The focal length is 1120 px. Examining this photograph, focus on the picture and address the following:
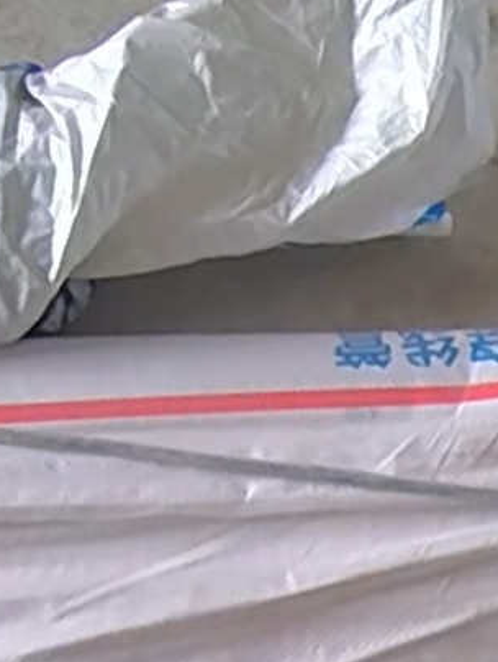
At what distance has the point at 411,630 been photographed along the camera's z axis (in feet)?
1.840

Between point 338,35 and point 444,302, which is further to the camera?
point 444,302

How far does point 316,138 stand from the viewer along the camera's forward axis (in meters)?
0.596

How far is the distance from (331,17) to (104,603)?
32.2 centimetres

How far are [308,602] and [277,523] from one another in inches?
1.58

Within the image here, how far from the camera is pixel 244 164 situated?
0.596m

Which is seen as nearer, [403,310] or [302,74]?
[302,74]

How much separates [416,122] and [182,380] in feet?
0.612

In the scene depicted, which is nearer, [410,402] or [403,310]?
[410,402]

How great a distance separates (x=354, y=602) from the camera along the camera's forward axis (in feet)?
1.840

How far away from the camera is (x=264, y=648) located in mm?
559

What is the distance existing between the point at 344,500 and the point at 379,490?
0.059 feet

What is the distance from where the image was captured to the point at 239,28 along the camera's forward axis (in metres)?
0.580

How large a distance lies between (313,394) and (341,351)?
30 mm

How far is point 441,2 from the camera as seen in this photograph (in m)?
0.563

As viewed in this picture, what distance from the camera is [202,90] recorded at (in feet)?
1.889

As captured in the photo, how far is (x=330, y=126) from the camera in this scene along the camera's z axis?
0.596m

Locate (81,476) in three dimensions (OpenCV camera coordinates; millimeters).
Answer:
(-85, 72, 585)

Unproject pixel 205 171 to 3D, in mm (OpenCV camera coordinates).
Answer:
(-23, -85, 590)

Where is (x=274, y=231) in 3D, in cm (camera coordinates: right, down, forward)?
(1.3, -5.2, 58.9)

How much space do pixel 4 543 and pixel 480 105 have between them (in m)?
0.331
